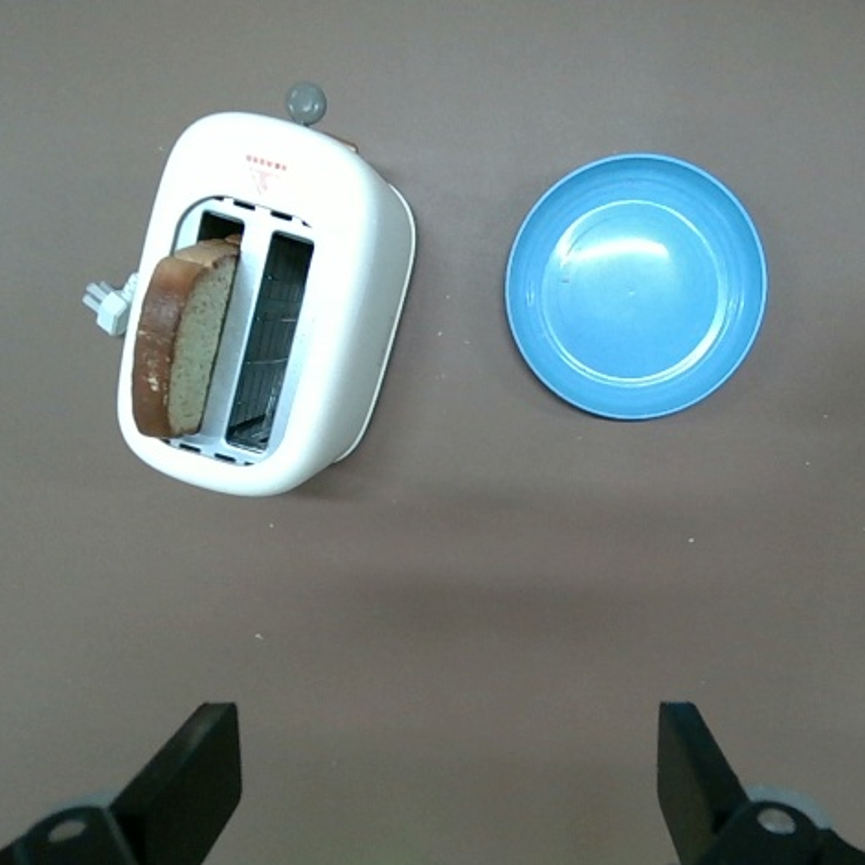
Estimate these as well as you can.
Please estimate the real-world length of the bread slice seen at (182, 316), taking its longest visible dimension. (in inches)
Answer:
4.2
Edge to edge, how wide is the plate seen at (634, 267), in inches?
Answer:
7.8
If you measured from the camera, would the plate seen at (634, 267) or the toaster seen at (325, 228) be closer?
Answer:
toaster
